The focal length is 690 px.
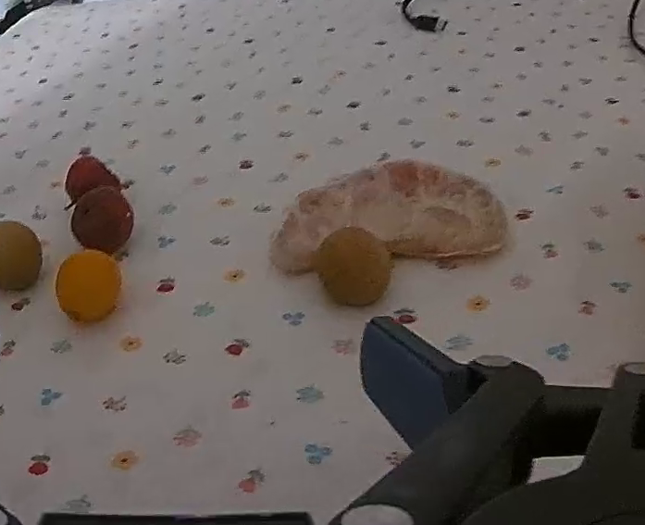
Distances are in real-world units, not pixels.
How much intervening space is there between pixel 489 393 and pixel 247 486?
4.21 inches

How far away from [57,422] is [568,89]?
0.983 feet

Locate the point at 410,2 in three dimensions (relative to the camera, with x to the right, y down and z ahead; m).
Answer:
(0.068, -0.183, 0.473)

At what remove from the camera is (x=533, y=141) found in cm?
31.3

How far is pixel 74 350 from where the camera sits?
0.225 meters

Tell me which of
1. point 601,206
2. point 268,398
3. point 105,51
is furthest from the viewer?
point 105,51

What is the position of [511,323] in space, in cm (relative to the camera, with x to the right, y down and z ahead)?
(6.3, 2.1, 22.4)

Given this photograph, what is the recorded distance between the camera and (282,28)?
17.89 inches

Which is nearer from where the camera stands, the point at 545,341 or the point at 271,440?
the point at 271,440

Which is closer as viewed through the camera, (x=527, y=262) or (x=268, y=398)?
(x=268, y=398)

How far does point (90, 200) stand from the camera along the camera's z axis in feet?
0.853

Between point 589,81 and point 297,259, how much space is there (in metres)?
0.219

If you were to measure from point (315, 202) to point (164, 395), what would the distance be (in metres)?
0.094

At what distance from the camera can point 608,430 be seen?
78mm

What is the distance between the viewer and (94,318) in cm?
23.2

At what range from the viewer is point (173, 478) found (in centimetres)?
18.3

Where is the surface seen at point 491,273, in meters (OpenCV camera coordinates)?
(0.061, 0.005, 0.244)

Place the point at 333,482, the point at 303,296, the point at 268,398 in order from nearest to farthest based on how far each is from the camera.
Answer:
the point at 333,482
the point at 268,398
the point at 303,296

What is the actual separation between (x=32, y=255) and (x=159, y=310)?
0.056 m

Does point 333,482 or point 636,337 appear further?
point 636,337

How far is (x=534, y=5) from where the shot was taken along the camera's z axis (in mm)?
461

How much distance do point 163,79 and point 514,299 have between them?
26.6cm

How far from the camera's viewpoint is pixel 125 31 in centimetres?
49.0
